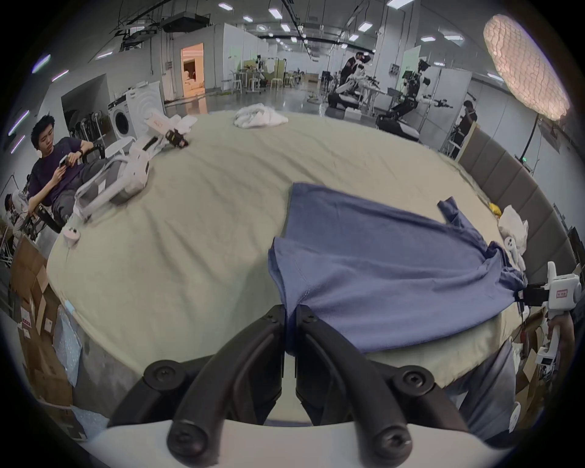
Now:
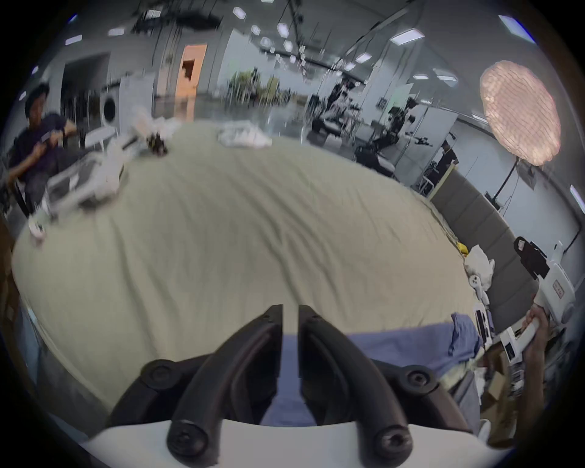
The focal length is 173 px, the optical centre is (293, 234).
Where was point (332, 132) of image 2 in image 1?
[350, 105]
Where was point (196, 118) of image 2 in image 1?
[210, 111]
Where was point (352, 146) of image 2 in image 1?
[372, 116]
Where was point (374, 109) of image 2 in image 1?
[387, 76]
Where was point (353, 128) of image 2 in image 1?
[370, 98]
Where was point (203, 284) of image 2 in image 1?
[233, 246]
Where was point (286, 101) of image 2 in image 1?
[298, 82]
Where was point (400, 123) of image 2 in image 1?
[416, 86]
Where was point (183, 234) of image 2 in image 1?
[212, 207]
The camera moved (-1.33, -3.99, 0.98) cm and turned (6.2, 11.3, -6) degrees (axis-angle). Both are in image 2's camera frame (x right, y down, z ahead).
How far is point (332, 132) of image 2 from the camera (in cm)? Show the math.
Same point in image 1: (350, 105)
Lens distortion: too large to triangulate
Depth by eye ≈ 332.2 cm
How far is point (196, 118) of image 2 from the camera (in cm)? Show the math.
Same point in image 1: (210, 111)
Lens distortion: too large to triangulate
Depth by eye ≈ 253.3 cm
